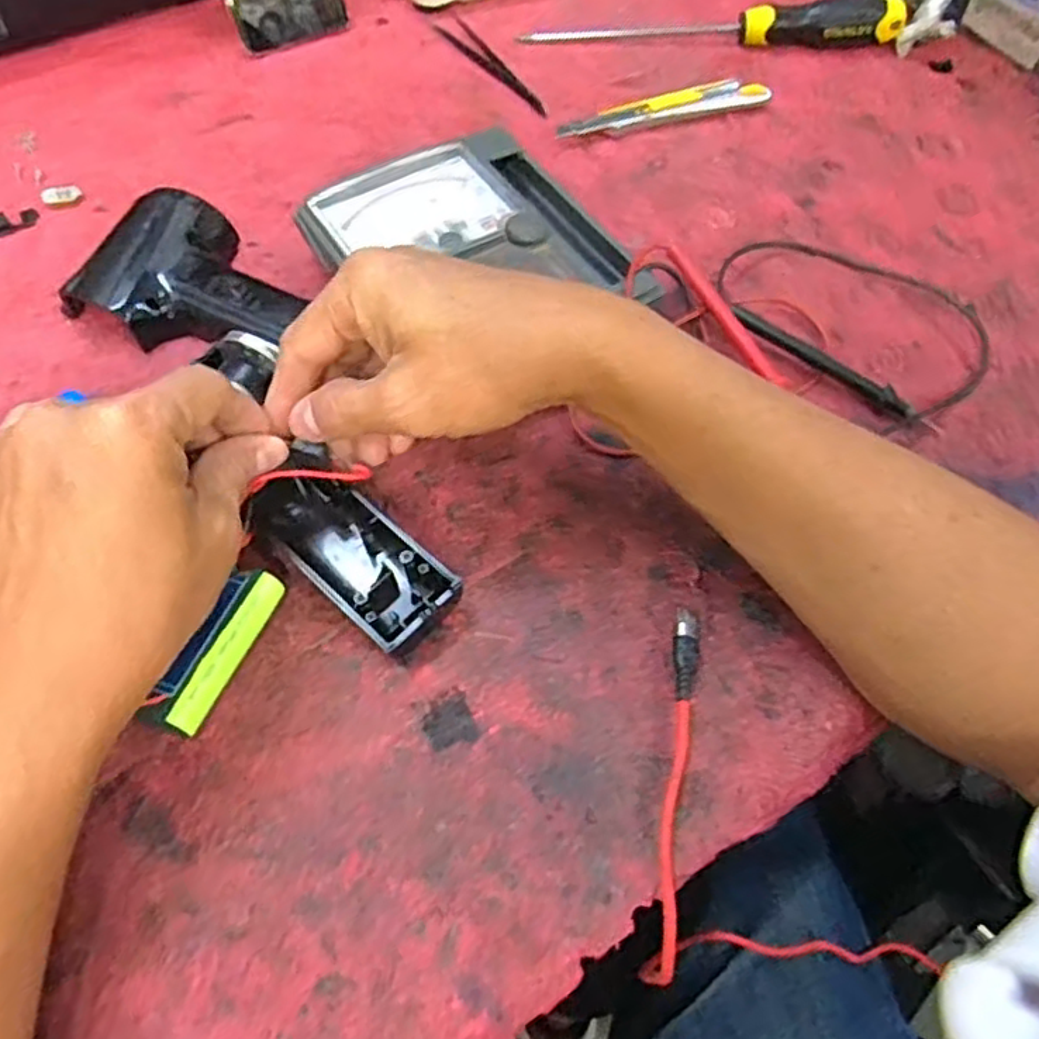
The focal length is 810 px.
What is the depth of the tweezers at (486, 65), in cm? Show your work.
Opposite edges: (436, 22), (545, 117)
True size parallel to the image plane ≈ 9.3 cm
Size in pixels = sqrt((545 - 436)^2 + (117 - 22)^2) = 145 px
Distance = focal length * true size / size in pixels = 810 * 9.3 / 145 = 52.0 cm
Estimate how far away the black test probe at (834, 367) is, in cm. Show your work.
Opposite edges: (734, 304), (914, 420)
True size parallel to the image plane ≈ 10.3 cm
Size in pixels = sqrt((914 - 734)^2 + (420 - 304)^2) = 214 px
Distance = focal length * true size / size in pixels = 810 * 10.3 / 214 = 39.0 cm
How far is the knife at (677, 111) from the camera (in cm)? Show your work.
Opposite edges: (556, 130), (770, 89)
True size parallel to the image plane ≈ 13.2 cm
Size in pixels = sqrt((770 - 556)^2 + (130 - 89)^2) = 218 px
Distance = focal length * true size / size in pixels = 810 * 13.2 / 218 = 49.0 cm
